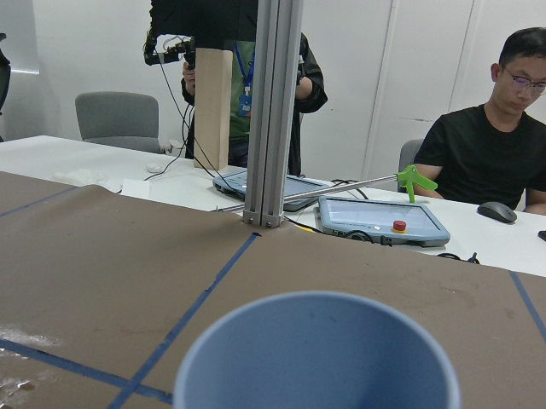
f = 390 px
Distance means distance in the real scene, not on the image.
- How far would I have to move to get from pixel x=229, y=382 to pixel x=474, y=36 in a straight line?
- 250.4 centimetres
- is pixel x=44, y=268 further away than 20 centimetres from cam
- Yes
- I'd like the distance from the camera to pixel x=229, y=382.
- 14.3 centimetres
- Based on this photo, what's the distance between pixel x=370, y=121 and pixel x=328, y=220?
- 165.9 centimetres
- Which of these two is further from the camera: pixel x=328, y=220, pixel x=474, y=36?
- Pixel x=474, y=36
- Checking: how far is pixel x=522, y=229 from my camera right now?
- 106.7 centimetres
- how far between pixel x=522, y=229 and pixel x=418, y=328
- 110.8 centimetres
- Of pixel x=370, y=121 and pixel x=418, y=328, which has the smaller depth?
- Pixel x=418, y=328
